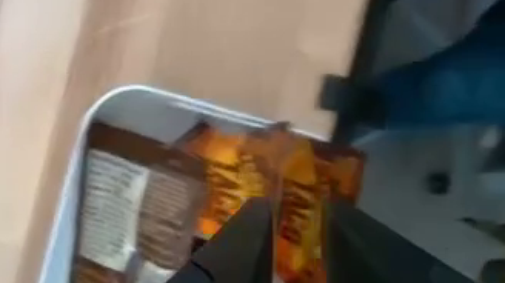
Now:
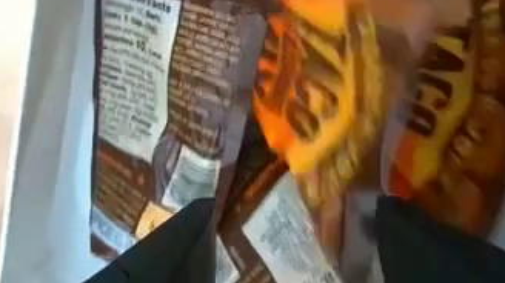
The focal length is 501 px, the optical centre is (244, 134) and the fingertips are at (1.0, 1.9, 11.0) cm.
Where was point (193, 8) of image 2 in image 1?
[157, 174]
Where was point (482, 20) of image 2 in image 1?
[321, 185]
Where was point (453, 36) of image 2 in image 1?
[307, 190]
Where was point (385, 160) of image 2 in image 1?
[275, 259]
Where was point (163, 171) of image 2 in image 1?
[132, 278]
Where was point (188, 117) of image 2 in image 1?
[152, 242]
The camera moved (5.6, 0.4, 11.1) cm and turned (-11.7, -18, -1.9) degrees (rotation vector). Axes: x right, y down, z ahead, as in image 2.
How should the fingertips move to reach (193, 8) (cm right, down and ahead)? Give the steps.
Same point in image 1: (157, 174)
Lens distortion: small
Corrected for the turn = (157, 174) rotated by (11.7, 18, 1.9) degrees = (317, 70)
Shift in x = 317 - 193 = 124 px
Pixels from centre = 317 - 244 = 73 px
Depth = (focal length · move right - pixels from centre · move ahead) / shift = (501 · 5.6 - 73 · 11.1) / 124 = (2805.6 - 810.3) / 124 = 1995.3 / 124 = 16.1 cm
Right of the camera = (x - centre x) · depth / focal length = (193 - 244) · 16.1 / 501 = -1.6 cm
Down from the camera = (y - centre y) · depth / focal length = (8 - 134) · 16.1 / 501 = -4.0 cm
From the fingertips = (right, down, depth) - fingertips = (-1.6, -4.0, 16.1) - (1.0, 1.9, 11.0) = (-2.6, -5.9, 5.1) cm
Between the fingers? no
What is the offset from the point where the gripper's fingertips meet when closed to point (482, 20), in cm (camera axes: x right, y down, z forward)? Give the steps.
Same point in image 1: (321, 185)
Lens distortion: small
Corrected for the turn = (321, 185) rotated by (11.7, 18, 1.9) degrees = (497, 87)
Shift in y = 87 - 20 = 67 px
Pixels from centre = 87 - 134 = -47 px
Depth = (focal length · move down - pixels from centre · move ahead) / shift = (501 · 0.4 - (-47) · 11.1) / 67 = (200.4 - (-521.7)) / 67 = 722.1 / 67 = 10.8 cm
Right of the camera = (x - centre x) · depth / focal length = (482 - 244) · 10.8 / 501 = 5.1 cm
Down from the camera = (y - centre y) · depth / focal length = (20 - 134) · 10.8 / 501 = -2.5 cm
From the fingertips = (right, down, depth) - fingertips = (5.1, -2.5, 10.8) - (1.0, 1.9, 11.0) = (4.1, -4.4, -0.2) cm
Between the fingers? no
